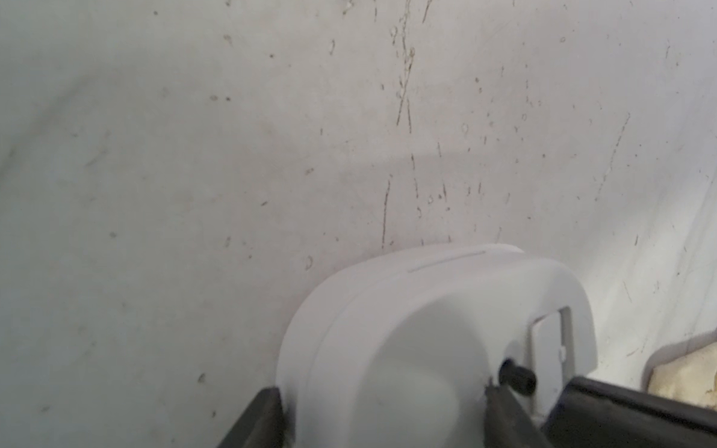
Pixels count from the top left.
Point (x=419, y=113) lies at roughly 133 mm from the camera.
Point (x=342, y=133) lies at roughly 119 mm from the camera.
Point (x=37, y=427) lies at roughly 91 mm from the camera.
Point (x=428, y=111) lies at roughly 135 mm from the camera.
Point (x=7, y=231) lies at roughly 85 mm from the camera.
